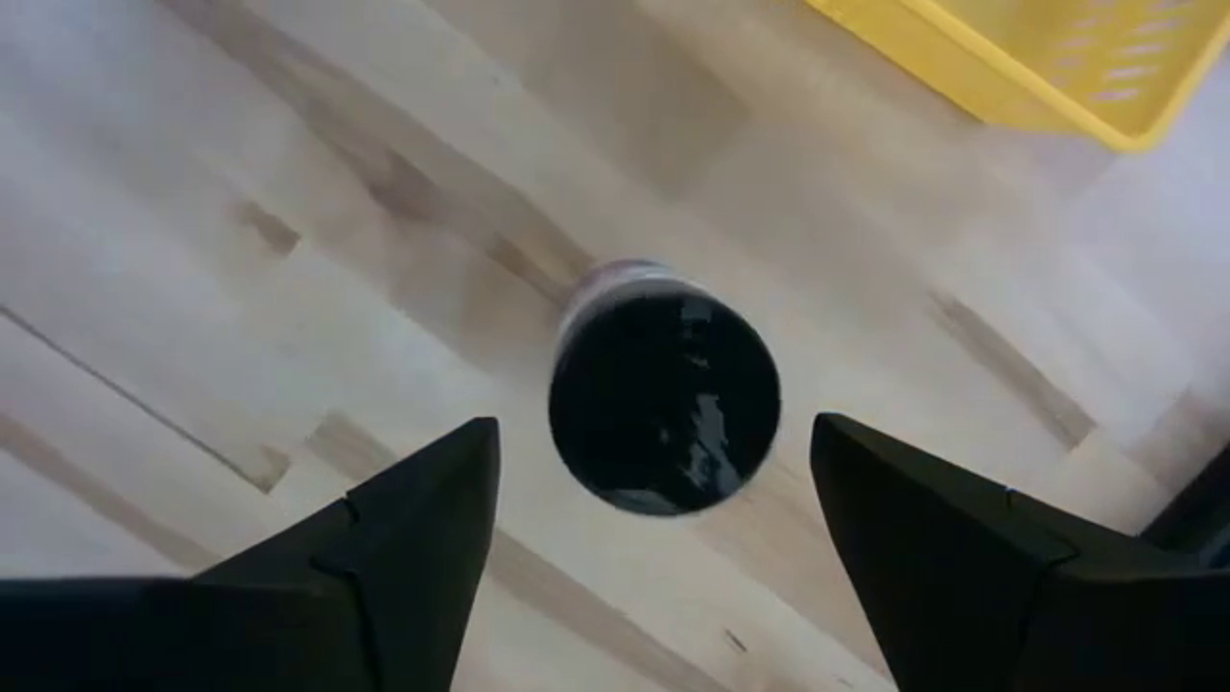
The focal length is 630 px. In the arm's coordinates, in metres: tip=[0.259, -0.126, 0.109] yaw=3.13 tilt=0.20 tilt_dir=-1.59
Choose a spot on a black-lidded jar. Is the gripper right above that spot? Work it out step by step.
Black-lidded jar: at (664, 383)
Spot straight below the gripper: (667, 437)
Offset right in the image: about 0.000 m
Offset up in the image: about 0.010 m
Image right, in the arm's axes = (cos(yaw), sin(yaw)) = (cos(3.13), sin(3.13)) = (-1.000, 0.012)
Image up, in the arm's axes = (-sin(yaw), cos(yaw)) = (-0.012, -1.000)
Move = offset right * image right + offset up * image up = 0.000 * (-1.000, 0.012) + 0.010 * (-0.012, -1.000) = (0.000, -0.010) m
Target = tip + move = (0.259, -0.126) + (0.000, -0.010) = (0.259, -0.136) m
Length of the move = sqrt(0.000^2 + (-0.010)^2) = 0.010 m
Lined up (within 0.02 m)? 0.010 < 0.02, so yes
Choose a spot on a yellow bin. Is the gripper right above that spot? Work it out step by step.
Yellow bin: at (1057, 66)
Spot straight below the gripper: (667, 437)
Offset right in the image: about 0.137 m
Offset up in the image: about 0.094 m
Image right, in the arm's axes = (cos(yaw), sin(yaw)) = (cos(3.13), sin(3.13)) = (-1.000, 0.012)
Image up, in the arm's axes = (-sin(yaw), cos(yaw)) = (-0.012, -1.000)
Move = offset right * image right + offset up * image up = 0.137 * (-1.000, 0.012) + 0.094 * (-0.012, -1.000) = (-0.138, -0.092) m
Target = tip + move = (0.259, -0.126) + (-0.138, -0.092) = (0.121, -0.218) m
Length of the move = sqrt((-0.138)^2 + (-0.092)^2) = 0.166 m
Lined up (within 0.02 m)? 0.166 >= 0.02, so no
